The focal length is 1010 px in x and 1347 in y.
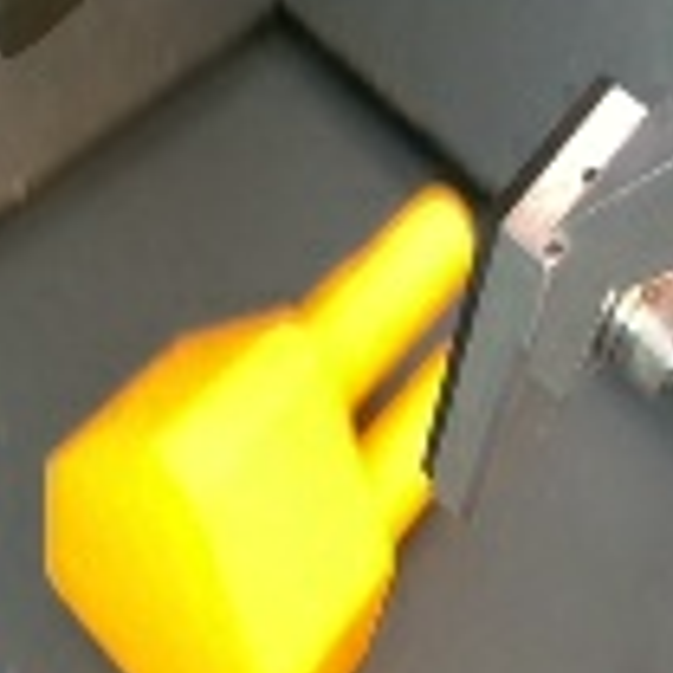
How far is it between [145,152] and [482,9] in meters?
0.105

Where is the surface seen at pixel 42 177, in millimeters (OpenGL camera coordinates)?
(-85, 35, -285)

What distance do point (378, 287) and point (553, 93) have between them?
0.332 ft

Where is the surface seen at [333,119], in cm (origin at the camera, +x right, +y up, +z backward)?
(-0.2, 5.2, -32.7)

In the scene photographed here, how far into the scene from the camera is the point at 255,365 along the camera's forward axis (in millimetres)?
195

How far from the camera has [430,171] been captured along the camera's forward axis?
1.057ft

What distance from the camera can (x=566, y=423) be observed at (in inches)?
11.04

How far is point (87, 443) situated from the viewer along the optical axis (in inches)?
7.94

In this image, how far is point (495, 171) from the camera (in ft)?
1.006

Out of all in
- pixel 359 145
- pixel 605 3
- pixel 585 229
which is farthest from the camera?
pixel 359 145

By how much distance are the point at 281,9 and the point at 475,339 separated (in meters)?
0.243

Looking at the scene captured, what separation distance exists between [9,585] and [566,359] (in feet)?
0.526

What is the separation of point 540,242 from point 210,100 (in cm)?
23.3

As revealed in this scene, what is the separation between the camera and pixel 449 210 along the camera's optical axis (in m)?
0.246

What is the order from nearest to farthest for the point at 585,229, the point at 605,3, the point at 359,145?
the point at 585,229
the point at 605,3
the point at 359,145

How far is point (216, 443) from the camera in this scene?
18.3cm

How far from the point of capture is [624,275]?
0.340 feet

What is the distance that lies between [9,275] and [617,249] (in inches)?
8.25

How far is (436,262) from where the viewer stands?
23.9cm

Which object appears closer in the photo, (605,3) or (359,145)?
(605,3)

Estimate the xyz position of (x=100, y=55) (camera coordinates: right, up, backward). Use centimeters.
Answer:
(-7.0, 6.3, -29.5)

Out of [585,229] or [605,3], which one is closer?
[585,229]
